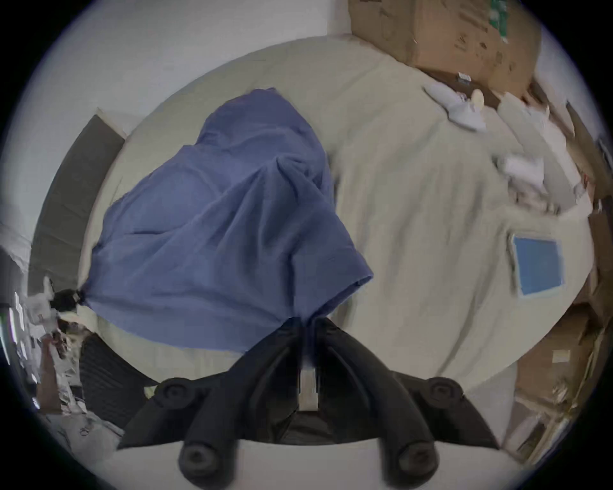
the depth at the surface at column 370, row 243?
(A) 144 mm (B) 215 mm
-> A
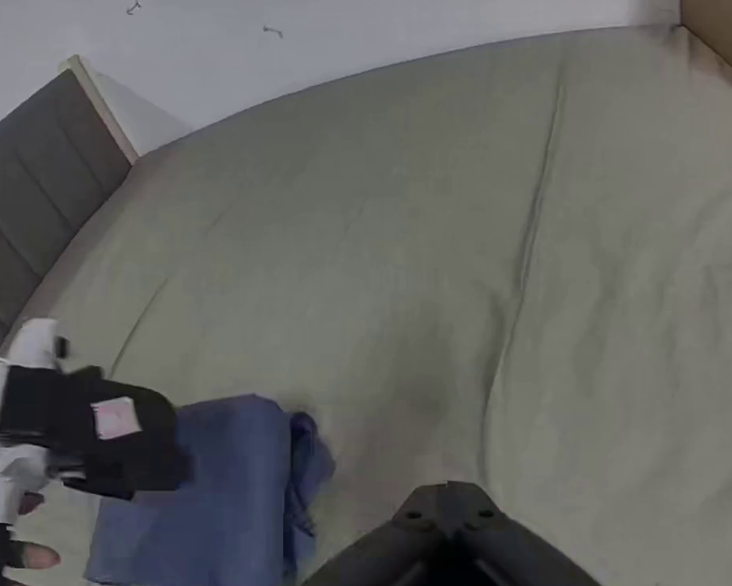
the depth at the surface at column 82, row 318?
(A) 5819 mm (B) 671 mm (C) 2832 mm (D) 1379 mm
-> B
